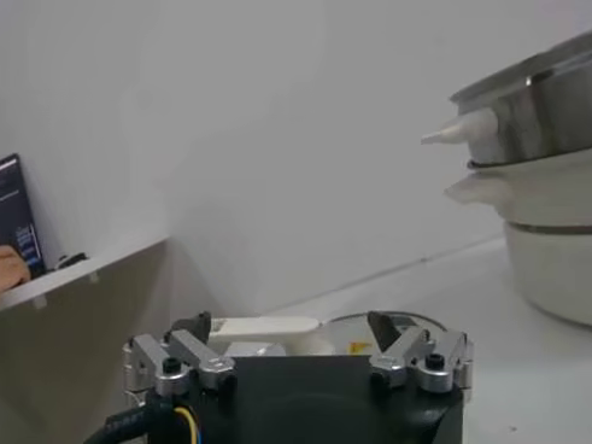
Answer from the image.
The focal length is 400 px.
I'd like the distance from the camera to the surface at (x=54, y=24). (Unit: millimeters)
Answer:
about 704 millimeters
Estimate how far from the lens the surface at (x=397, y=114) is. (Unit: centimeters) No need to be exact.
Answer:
about 65 centimeters
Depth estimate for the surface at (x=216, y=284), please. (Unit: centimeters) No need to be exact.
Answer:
about 74 centimeters
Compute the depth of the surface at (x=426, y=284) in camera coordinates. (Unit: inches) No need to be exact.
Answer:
about 23 inches
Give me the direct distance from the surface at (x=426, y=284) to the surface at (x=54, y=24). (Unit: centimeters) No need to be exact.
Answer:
about 79 centimeters
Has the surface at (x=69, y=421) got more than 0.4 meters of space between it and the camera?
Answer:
yes
